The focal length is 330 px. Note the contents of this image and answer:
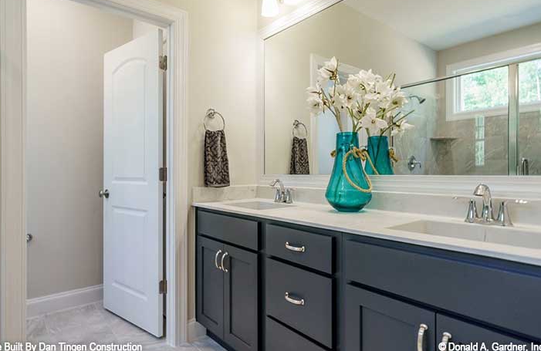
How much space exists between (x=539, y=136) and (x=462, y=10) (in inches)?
25.0

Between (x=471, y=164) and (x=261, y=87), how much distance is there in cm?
150

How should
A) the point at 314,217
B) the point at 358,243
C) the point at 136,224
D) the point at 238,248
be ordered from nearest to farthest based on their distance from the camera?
the point at 358,243 < the point at 314,217 < the point at 238,248 < the point at 136,224

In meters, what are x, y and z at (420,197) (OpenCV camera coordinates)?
(0.70, 0.10, 1.54)

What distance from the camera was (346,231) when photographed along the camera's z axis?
1.22m

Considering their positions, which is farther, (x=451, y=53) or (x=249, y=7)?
(x=249, y=7)

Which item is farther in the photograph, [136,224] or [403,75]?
[136,224]

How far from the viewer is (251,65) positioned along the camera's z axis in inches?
96.4

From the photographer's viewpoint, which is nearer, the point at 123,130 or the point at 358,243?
the point at 358,243

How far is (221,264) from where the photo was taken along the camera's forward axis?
185 cm

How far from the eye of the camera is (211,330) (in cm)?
195

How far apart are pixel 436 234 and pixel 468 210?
0.16 meters

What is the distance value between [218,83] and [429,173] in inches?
57.0

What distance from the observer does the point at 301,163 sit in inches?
86.1

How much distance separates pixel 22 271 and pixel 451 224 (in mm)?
1915

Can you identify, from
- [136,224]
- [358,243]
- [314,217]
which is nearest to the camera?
[358,243]

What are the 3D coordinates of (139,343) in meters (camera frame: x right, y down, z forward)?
(-0.81, 1.04, 2.02)

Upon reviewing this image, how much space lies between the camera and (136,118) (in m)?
2.24

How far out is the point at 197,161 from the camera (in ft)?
7.05

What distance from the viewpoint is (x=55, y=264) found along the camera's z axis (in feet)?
8.18

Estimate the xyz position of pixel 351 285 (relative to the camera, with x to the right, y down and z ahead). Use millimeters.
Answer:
(289, 393, 1193)

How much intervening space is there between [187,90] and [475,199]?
1.66 metres

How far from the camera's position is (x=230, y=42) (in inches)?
91.0
